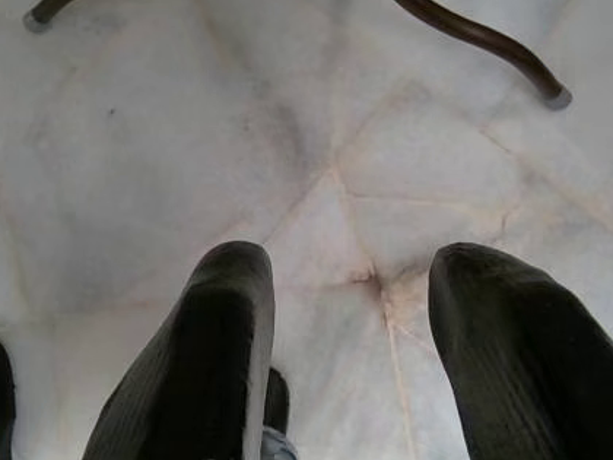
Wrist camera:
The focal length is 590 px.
(1) Which is farther out, pixel (237, 95) or pixel (466, 24)? Answer in a sentence.
Solution: Of pixel (237, 95) and pixel (466, 24), the one sitting further away is pixel (237, 95).
(2) If you measured straight from pixel (3, 50) to pixel (218, 187) with a ruler, what would you get, in millimetres? Answer in a sentence.
Solution: The Euclidean distance from pixel (3, 50) to pixel (218, 187) measures 331 millimeters.
(3) Please give distance of pixel (499, 196) from pixel (237, 95). Give it in millimetres. Answer in a sentence.
Solution: distance from pixel (499, 196) to pixel (237, 95) is roughly 333 millimeters
(4) What is the depth value of pixel (358, 6), in millimetres? Answer in a sentence.
Solution: Measured from the camera, pixel (358, 6) is 739 millimeters away.
(5) Give me the range from the camera to pixel (499, 196). Give it in millimetres. Answer in a sentence.
Solution: From the viewpoint of this photo, pixel (499, 196) is 700 millimeters away.
(6) please estimate depth for pixel (461, 190)
Give it in millimetres. Answer in a sentence.
Solution: Pixel (461, 190) appears at a camera distance of 699 millimeters.
(7) Could you work out the distance between pixel (358, 6) and pixel (466, 24), in millimetres? Answer in a sentence.
Solution: The distance separating pixel (358, 6) and pixel (466, 24) is roughly 177 millimeters.
